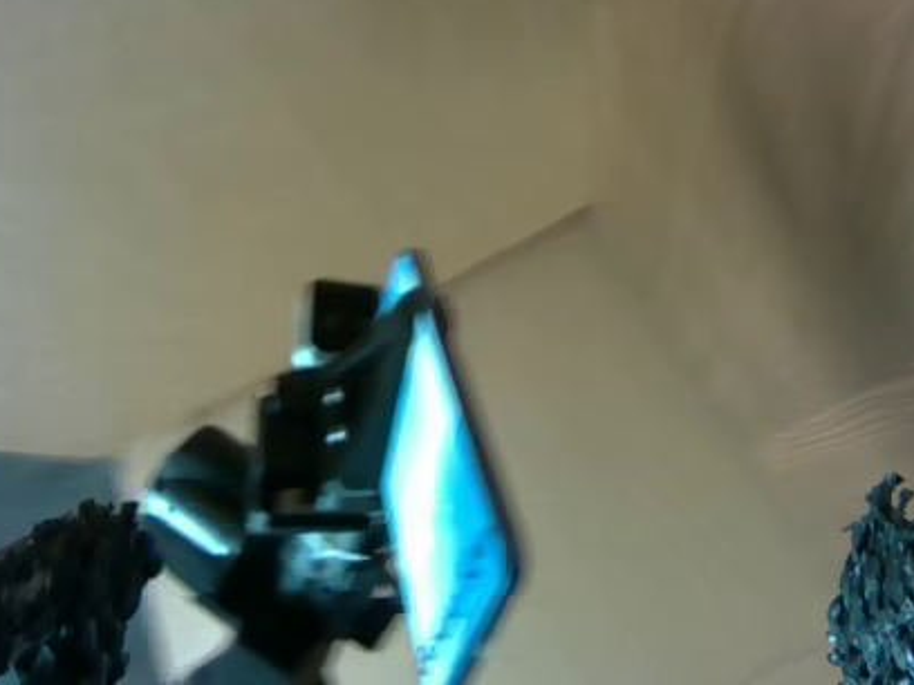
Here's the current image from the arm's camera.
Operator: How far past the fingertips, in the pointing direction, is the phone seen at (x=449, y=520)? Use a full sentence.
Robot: In the gripper's forward direction, the gap from the tips to the phone seen at (x=449, y=520) measures 0.115 m.
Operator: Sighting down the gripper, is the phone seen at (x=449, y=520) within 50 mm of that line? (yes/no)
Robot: No
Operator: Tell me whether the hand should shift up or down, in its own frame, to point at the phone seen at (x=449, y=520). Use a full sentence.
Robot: To aim directly at the phone seen at (x=449, y=520), the end effector must shift, in its own frame, down.
